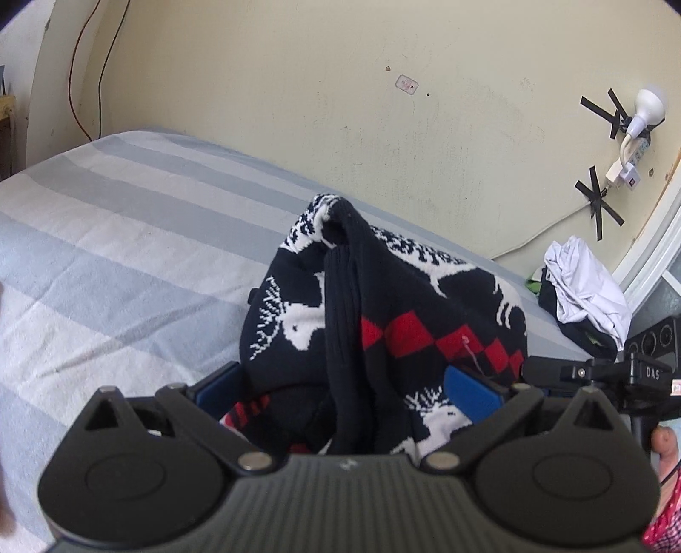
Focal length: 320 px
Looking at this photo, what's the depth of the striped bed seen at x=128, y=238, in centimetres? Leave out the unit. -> 21.7
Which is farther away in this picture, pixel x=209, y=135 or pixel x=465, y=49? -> pixel x=209, y=135
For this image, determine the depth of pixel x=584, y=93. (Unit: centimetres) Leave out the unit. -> 41.7
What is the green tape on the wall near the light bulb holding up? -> The tape is black, not green; it holds the bulb fixture and its wiring
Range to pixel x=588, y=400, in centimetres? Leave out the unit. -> 7.2
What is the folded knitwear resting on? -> A striped sheet on a bed
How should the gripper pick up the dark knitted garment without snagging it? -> Grip the folded bundle gently and lift slowly
